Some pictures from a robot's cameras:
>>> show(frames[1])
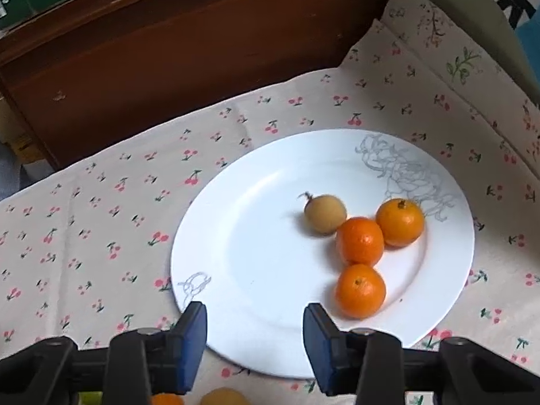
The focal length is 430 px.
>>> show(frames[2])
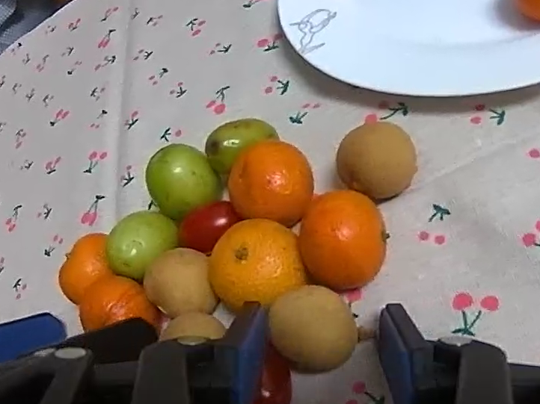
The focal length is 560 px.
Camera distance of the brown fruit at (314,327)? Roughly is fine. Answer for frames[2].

6 inches.

